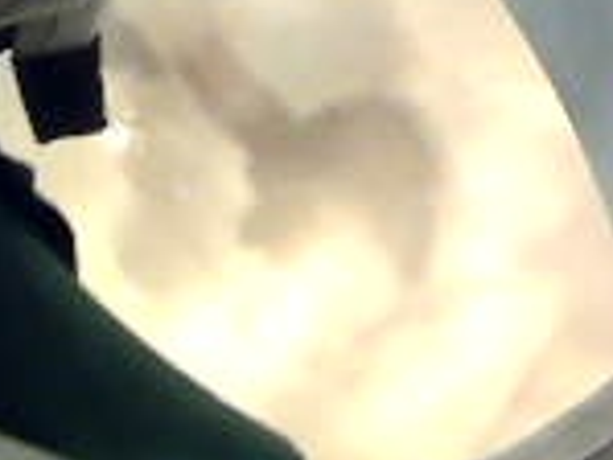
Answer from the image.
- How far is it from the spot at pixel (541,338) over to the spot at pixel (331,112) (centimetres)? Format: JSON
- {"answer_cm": 25.0}
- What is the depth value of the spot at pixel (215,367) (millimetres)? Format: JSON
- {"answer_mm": 258}
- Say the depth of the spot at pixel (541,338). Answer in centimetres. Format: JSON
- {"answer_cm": 19.5}
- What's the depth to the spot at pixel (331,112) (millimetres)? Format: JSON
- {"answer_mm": 223}
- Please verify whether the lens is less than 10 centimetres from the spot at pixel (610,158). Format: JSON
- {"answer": false}
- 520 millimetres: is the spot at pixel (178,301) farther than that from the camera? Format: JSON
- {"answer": false}
